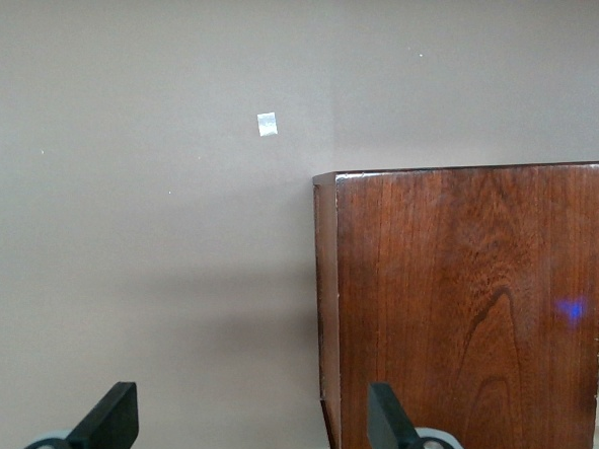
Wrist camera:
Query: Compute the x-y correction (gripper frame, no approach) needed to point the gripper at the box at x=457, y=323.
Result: Right 18.0 centimeters, then down 2.8 centimeters
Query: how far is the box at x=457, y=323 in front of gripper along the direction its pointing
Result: 20.4 centimeters
